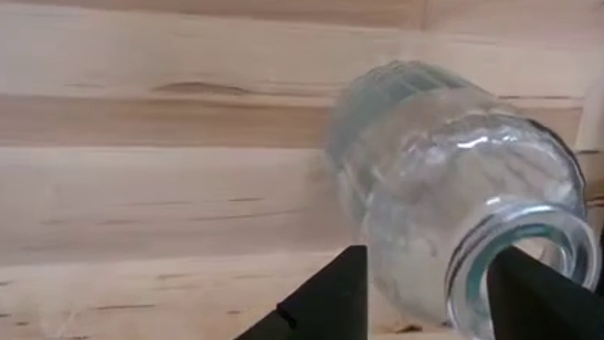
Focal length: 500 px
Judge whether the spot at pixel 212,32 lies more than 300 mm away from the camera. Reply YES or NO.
NO
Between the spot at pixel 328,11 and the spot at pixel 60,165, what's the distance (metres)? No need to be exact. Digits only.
0.10
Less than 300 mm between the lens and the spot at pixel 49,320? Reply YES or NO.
YES
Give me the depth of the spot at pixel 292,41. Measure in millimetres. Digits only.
171
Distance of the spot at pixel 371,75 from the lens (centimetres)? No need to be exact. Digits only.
18
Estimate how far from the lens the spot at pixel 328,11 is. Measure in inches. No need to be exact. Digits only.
7
